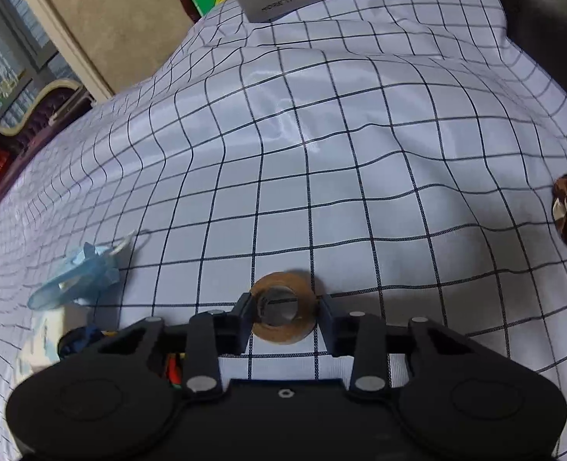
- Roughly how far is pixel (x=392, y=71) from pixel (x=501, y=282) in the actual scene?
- Straight line: 7.4in.
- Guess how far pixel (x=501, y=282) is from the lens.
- It's roughly 5.5in from the lens.
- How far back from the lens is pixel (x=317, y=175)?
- I'd estimate 8.9in.
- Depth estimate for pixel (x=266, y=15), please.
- Pixel (x=266, y=15) sits about 12.1in away.
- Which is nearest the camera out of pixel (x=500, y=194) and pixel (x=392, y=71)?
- Looks like pixel (x=500, y=194).
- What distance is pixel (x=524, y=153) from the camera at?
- I'd say 7.2in.
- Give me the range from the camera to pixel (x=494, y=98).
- 7.7in or so.
